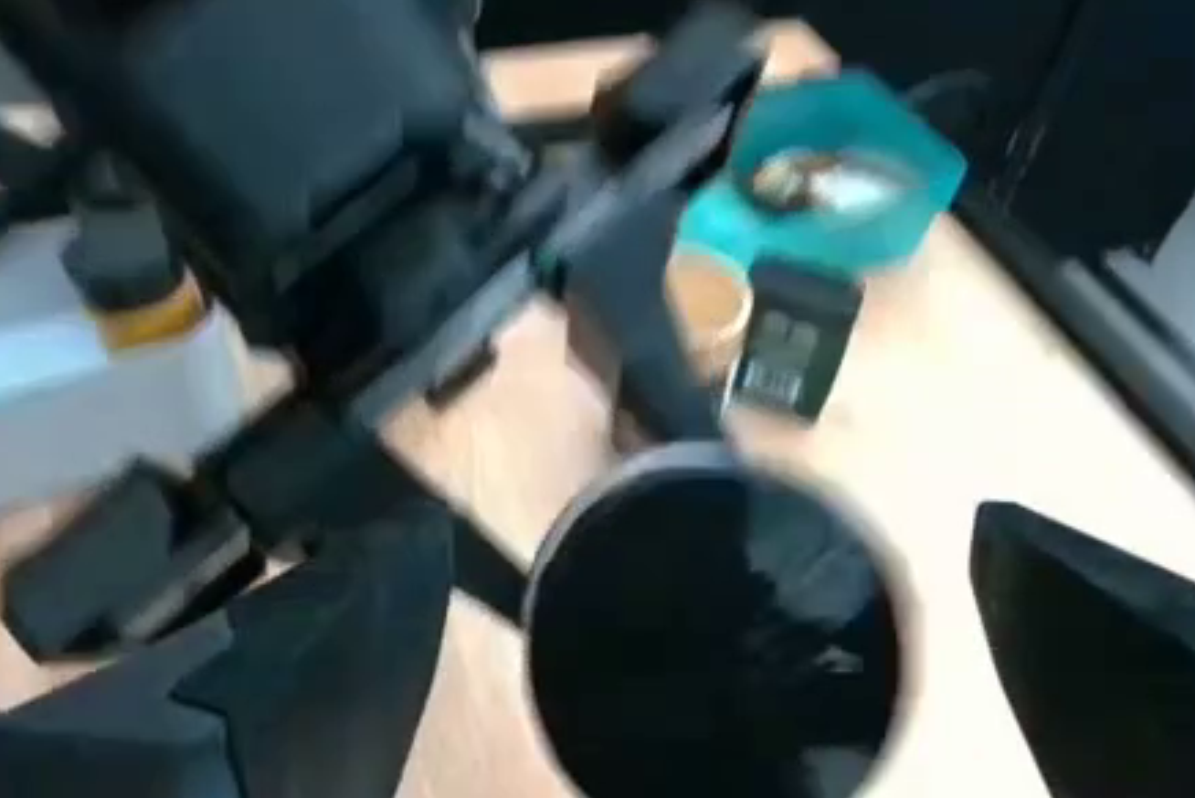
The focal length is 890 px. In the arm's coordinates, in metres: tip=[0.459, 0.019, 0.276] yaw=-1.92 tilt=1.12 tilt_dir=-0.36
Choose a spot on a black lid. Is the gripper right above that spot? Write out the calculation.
Black lid: pixel (722, 651)
Going straight down, the gripper lands at: (715, 530)
Gap right in the picture ≈ 0.000 m
Gap up in the picture ≈ -0.017 m
Picture right, in the arm's axes = (cos(yaw), sin(yaw)) = (cos(-1.92), sin(-1.92)) = (-0.342, -0.940)
Picture up, in the arm's axes = (-sin(yaw), cos(yaw)) = (0.940, -0.342)
Move = gap right · picture right + gap up · picture up = 0.000 · (-0.342, -0.940) + (-0.017) · (0.940, -0.342) = (-0.016, 0.006) m
Goal = tip + move = (0.459, 0.019) + (-0.016, 0.006) = (0.443, 0.025) m
Distance to move = √((-0.016)² + 0.006²) = 0.017 m
Lined up (within 0.02 m)? 0.017 < 0.02, so yes
